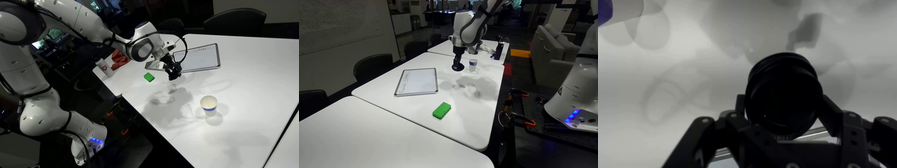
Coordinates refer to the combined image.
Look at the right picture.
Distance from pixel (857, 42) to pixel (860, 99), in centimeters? About 9.4 cm apart.
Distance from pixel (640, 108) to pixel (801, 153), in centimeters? About 35.2 cm apart.
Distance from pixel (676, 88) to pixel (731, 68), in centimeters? About 11.3 cm apart.
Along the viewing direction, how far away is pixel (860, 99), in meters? 0.275 m or so.
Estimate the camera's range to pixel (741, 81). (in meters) Looks like 0.289 m.
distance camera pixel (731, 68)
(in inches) Maybe 11.1 in.
